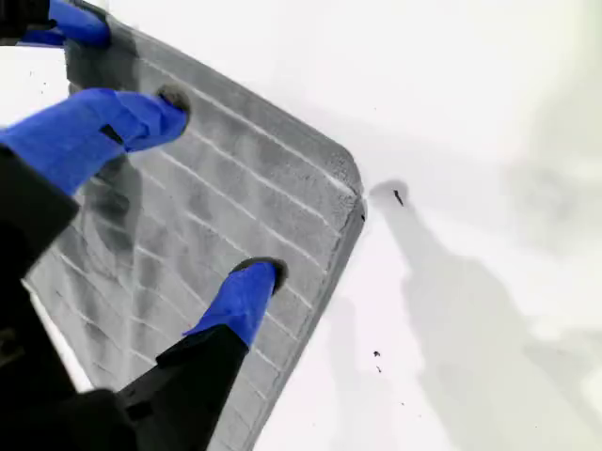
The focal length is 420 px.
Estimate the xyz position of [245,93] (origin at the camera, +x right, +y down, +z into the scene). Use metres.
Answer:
(-0.035, -0.077, 0.249)

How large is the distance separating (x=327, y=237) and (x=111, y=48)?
21.3cm

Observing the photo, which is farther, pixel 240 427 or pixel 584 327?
pixel 240 427

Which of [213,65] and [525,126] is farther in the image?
[213,65]

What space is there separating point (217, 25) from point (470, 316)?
0.702 feet

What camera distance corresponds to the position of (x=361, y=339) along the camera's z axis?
0.242 m

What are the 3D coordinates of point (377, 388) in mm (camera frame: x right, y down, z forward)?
(41, 92, 239)

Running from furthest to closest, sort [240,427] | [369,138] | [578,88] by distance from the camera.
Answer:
[240,427] → [369,138] → [578,88]

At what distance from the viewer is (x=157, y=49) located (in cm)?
28.2

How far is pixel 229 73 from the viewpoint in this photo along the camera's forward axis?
0.832 ft

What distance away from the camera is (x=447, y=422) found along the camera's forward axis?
21.9 cm

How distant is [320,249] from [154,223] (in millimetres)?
132

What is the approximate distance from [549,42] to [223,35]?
0.563ft

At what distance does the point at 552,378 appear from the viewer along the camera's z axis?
0.190 m

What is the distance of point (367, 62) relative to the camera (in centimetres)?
20.7

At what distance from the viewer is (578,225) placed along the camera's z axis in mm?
172

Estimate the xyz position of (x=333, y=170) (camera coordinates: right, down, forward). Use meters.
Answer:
(0.016, -0.029, 0.228)

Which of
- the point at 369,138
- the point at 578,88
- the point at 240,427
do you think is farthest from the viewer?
the point at 240,427

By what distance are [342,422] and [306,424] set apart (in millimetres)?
28

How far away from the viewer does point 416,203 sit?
8.30 inches

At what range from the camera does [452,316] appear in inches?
8.34

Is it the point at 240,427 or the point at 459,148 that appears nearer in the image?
the point at 459,148
